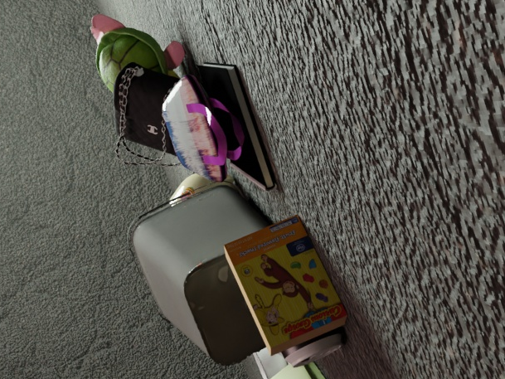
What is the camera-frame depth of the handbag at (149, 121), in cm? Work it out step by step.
Opposite edges: (136, 63), (136, 165)
Real size across the line of sight: about 14.9 cm
Size in the image = 165 - 63 = 102 px
Focal length: about 760 px
Depth = focal length * real size / size in the image = 760 * 14.9 / 102 = 111.0 cm
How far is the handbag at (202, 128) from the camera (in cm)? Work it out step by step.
Opposite edges: (167, 94), (238, 159)
Real size across the line of sight: about 11.8 cm
Size in the image = sqrt((238 - 167)^2 + (159 - 94)^2) = 96 px
Depth = focal length * real size / size in the image = 760 * 11.8 / 96 = 93.4 cm
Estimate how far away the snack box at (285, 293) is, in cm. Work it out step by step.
Opposite edges: (261, 228), (311, 340)
Real size across the line of sight: about 13.4 cm
Size in the image = sqrt((311 - 261)^2 + (340 - 228)^2) = 123 px
Depth = focal length * real size / size in the image = 760 * 13.4 / 123 = 82.8 cm
